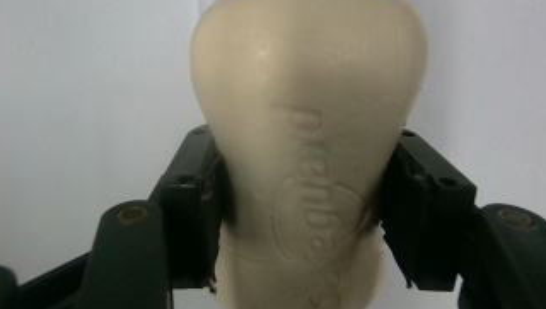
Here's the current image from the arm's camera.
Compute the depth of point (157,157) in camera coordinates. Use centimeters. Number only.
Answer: 22.7
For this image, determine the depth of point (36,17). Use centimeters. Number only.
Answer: 20.1
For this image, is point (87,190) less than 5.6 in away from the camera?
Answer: No
